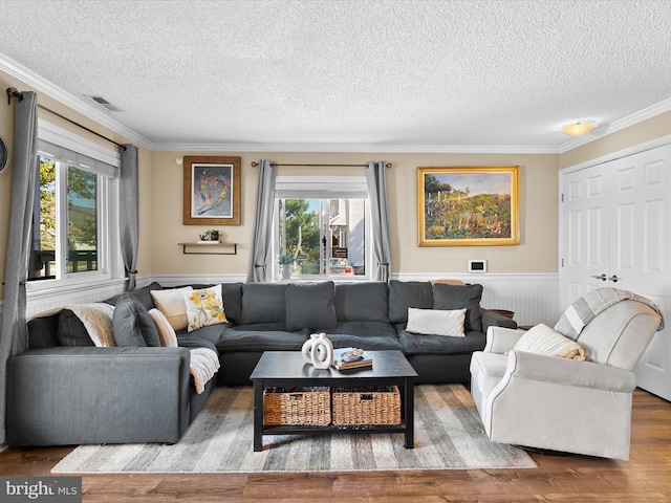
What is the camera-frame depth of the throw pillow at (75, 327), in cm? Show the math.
Edges: (59, 344), (95, 344)
Actual span parallel to the image plane ≈ 24.2 cm
Span in pixels = 95 − 59 = 36 px
Focal length ≈ 460 px
Depth = focal length × actual span ÷ span in pixels = 460 × 24.2 ÷ 36 = 309.2 cm
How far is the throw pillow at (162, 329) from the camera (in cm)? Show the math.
Edges: (155, 308), (172, 347)
Actual span parallel to the image plane ≈ 32.2 cm
Span in pixels = √((172 − 155)² + (347 − 308)²) = 43 px
Depth = focal length × actual span ÷ span in pixels = 460 × 32.2 ÷ 43 = 344.5 cm
